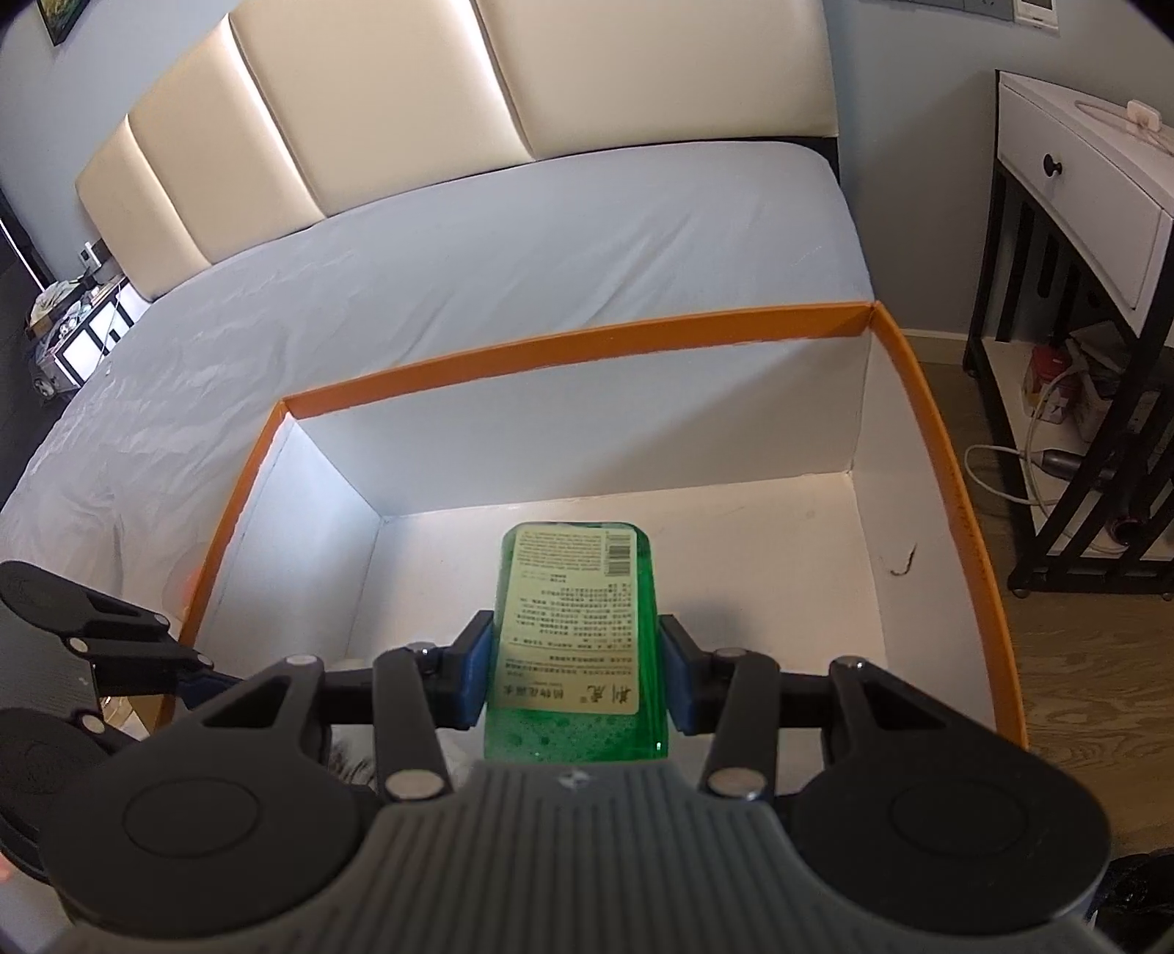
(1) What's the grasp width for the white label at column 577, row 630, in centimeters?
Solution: I'd say 3.3 centimeters.
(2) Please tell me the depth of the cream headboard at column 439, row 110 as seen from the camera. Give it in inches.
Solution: Around 28.0 inches.
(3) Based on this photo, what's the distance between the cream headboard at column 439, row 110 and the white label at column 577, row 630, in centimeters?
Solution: Around 89.4 centimeters.
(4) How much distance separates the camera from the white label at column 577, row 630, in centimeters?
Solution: Maybe 13.0 centimeters.
